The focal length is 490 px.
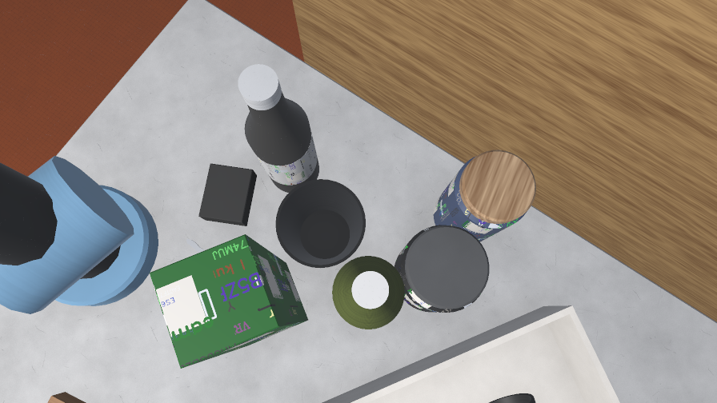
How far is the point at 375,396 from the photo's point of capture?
0.468 m

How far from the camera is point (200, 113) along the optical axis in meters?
0.607

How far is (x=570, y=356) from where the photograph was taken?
52.4 centimetres

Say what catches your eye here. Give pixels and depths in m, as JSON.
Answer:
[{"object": "bottle", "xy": [368, 293], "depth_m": 0.396}, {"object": "box", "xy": [226, 299], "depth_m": 0.341}, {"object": "jar", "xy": [487, 194], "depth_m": 0.434}]

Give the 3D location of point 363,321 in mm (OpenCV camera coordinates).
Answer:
(5, 105, 430)

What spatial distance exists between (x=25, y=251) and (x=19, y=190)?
0.178ft

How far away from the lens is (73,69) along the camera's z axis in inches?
60.96

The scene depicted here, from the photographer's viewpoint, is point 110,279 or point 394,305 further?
point 110,279

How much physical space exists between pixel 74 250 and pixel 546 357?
491 millimetres

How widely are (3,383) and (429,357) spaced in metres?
0.464

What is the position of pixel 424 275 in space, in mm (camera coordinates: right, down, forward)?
(61, 68, 454)

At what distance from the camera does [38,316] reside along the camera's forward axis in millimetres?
553

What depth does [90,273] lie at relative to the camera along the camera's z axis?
0.513m

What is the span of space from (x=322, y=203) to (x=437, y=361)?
20.8 centimetres

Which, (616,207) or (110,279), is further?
(616,207)

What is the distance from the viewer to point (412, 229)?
578 millimetres

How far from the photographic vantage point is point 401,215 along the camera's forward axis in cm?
58.2

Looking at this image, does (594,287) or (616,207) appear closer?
(594,287)
